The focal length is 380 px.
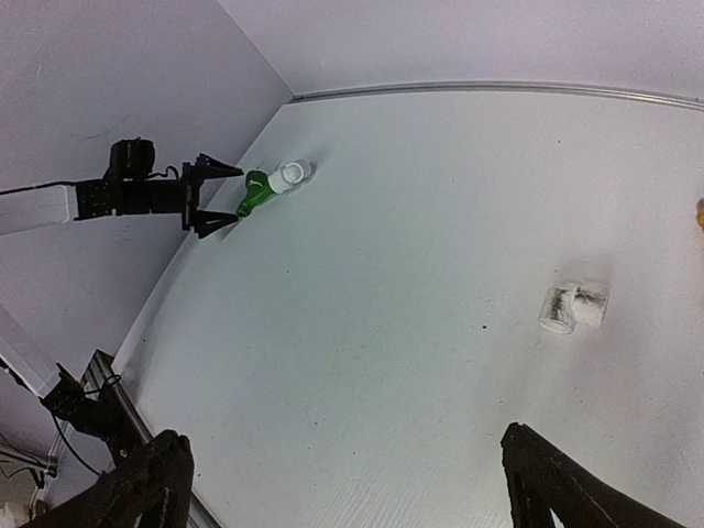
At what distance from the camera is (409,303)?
399 mm

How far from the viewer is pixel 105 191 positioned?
1.552 feet

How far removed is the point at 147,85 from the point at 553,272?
746 millimetres

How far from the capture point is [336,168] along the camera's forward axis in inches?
23.26

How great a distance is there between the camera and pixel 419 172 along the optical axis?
49.2 cm

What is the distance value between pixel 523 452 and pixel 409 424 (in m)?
0.27

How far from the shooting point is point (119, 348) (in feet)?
2.30

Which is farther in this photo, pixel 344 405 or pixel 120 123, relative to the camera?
pixel 120 123

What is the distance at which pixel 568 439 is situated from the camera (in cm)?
25.1

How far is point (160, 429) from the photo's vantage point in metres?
0.50

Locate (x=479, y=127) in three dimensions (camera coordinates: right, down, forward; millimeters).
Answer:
(186, -190, 479)

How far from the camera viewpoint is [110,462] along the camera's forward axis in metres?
0.51

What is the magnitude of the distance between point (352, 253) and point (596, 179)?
308 millimetres

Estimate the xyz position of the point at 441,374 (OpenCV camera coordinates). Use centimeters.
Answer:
(9.2, 10.4, 34.1)

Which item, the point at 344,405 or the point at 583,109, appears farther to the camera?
the point at 583,109

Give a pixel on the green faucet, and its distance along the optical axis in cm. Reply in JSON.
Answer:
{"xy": [255, 194], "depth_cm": 63.0}

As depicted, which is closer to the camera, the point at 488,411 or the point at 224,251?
the point at 488,411

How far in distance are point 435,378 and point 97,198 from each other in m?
0.50
